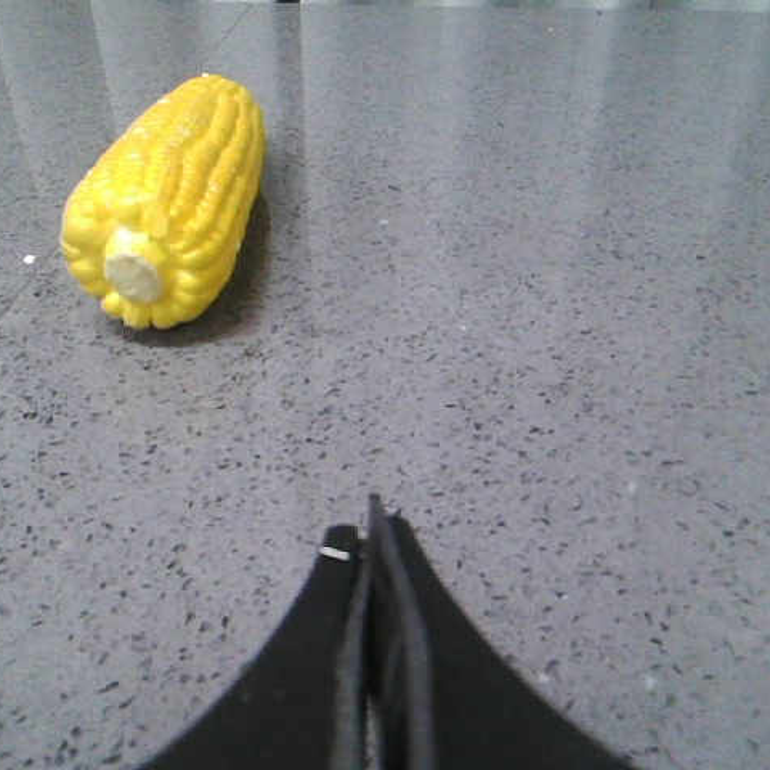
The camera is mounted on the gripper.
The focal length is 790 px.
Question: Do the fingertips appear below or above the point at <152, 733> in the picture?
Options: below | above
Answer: above

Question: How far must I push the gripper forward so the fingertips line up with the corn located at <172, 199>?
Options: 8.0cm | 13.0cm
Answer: 13.0cm

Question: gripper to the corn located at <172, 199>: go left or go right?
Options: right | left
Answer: left

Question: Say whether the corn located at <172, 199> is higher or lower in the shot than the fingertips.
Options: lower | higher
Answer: higher

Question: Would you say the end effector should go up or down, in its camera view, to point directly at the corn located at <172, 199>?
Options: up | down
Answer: up

